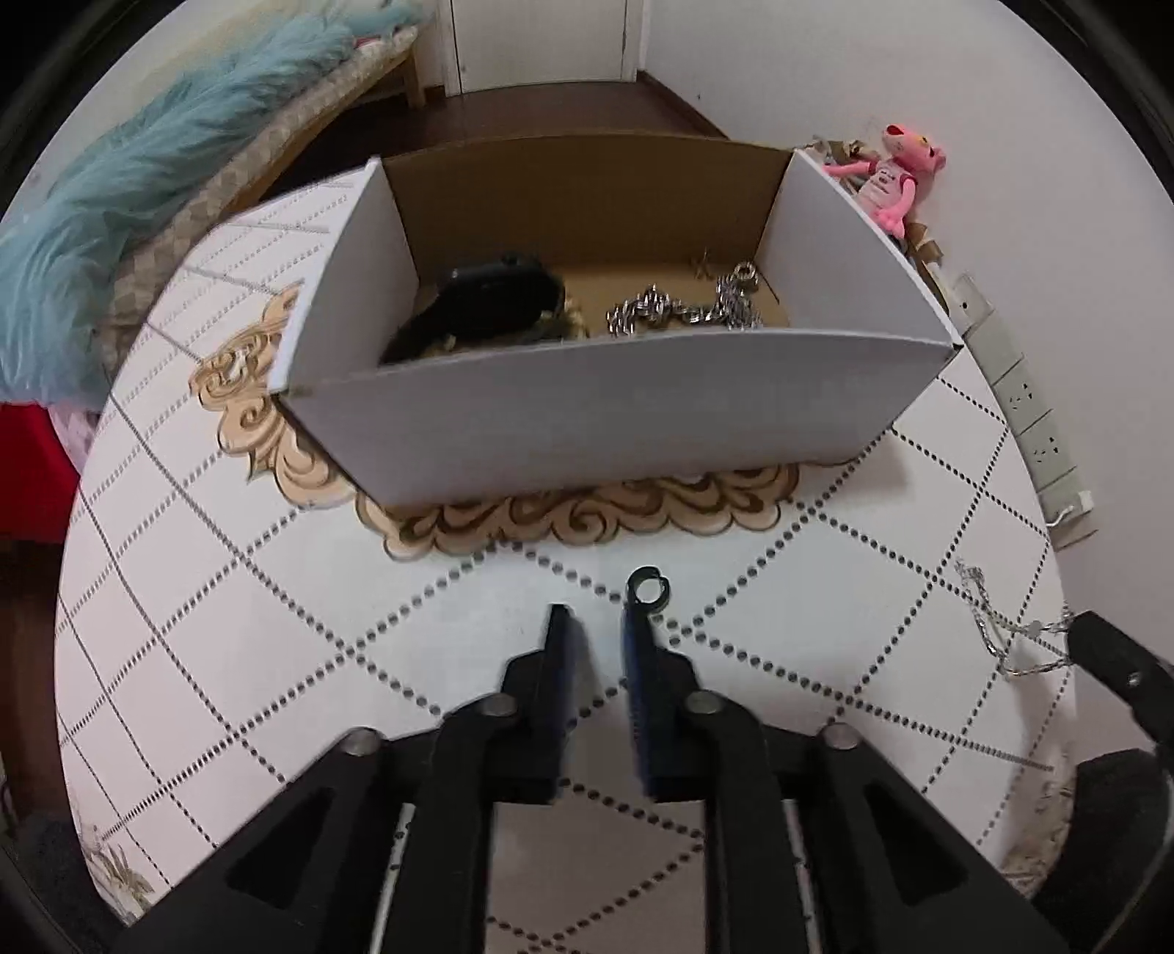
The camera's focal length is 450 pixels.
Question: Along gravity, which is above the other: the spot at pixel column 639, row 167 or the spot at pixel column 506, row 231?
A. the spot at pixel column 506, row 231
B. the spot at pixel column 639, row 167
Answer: B

